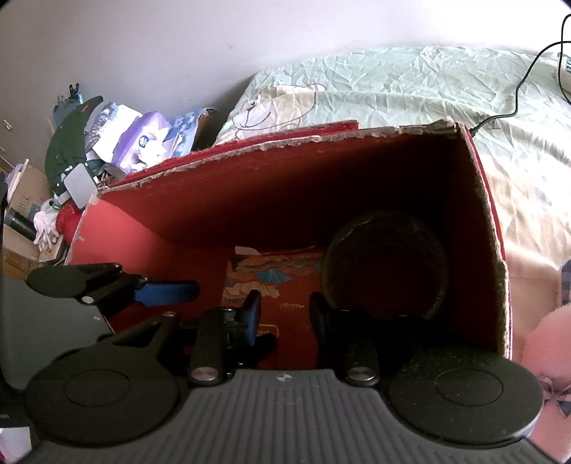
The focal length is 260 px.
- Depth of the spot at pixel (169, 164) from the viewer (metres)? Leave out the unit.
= 0.166
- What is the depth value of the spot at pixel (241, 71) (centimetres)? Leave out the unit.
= 50.1
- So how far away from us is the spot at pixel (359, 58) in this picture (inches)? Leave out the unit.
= 15.0
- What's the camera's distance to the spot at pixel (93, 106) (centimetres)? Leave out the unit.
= 47.3
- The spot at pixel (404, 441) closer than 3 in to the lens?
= Yes
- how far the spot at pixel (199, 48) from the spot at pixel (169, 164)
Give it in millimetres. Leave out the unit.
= 468
